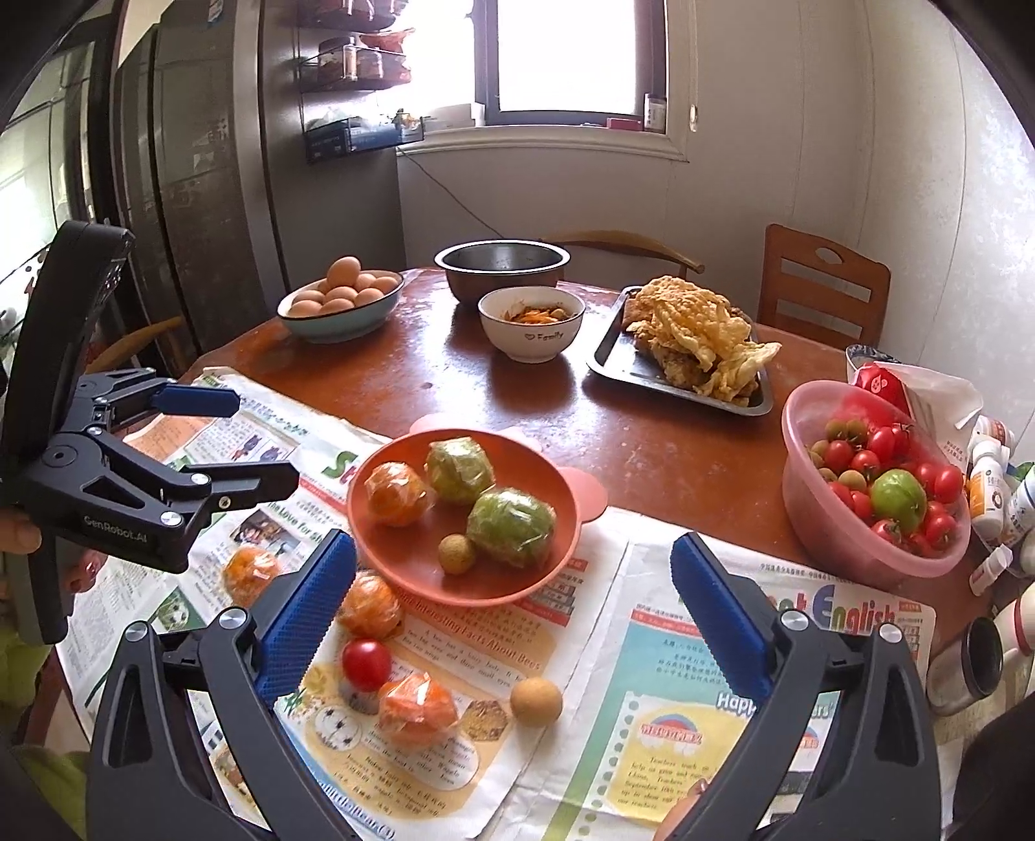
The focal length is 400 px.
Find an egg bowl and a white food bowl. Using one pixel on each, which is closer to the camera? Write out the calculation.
Egg bowl: at (332, 328), depth ≈ 44.6 cm
White food bowl: at (526, 343), depth ≈ 38.8 cm
Compare the depths: 38.8 < 44.6
Answer: white food bowl
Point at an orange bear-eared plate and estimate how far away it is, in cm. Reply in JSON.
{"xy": [404, 556], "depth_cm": 23.3}
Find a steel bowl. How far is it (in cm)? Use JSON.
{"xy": [469, 281], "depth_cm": 47.9}
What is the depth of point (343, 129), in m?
0.650
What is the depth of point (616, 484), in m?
0.293
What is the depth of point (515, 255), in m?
0.593
